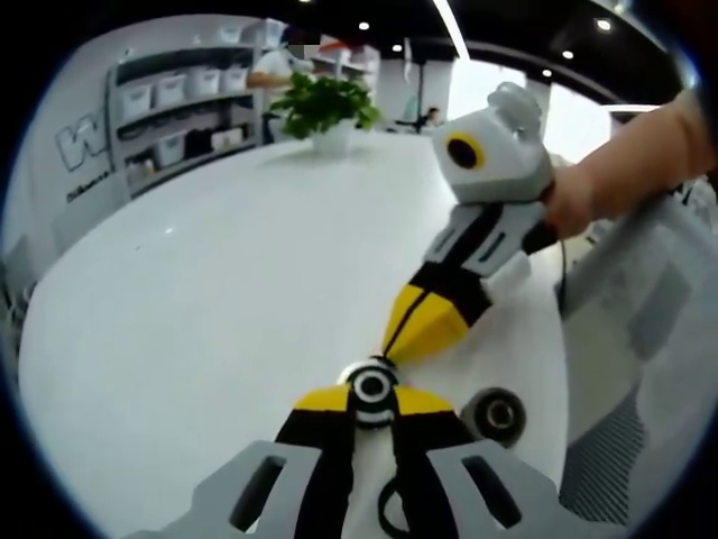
Need to know the nearer one: the spot at (379, 93) or the small wheel located at (370, 385).
=> The small wheel located at (370, 385)
What's the straight distance from the small wheel located at (370, 385) over to the spot at (379, 93) (centimetres)?
=> 523.0 centimeters
Pick the farther one: the spot at (403, 168) or the spot at (233, 395).
=> The spot at (403, 168)
how far away is the spot at (392, 92) from the camera in this shot
(Unit: centimetres)
=> 369.7 centimeters
Depth reading at the spot at (319, 134) (centimetres)?
=> 65.7 centimeters
What is the distance between the camera and the spot at (438, 288) (centimetres)?
=> 13.2 centimeters
What's the as-the-crow-flies distance from the spot at (405, 308) to the spot at (319, 134) (centimetres)?
=> 72.0 centimeters
Kindly provide the distance between the spot at (392, 92) and the spot at (403, 168). (Unit: centimetres)
=> 459.1 centimeters
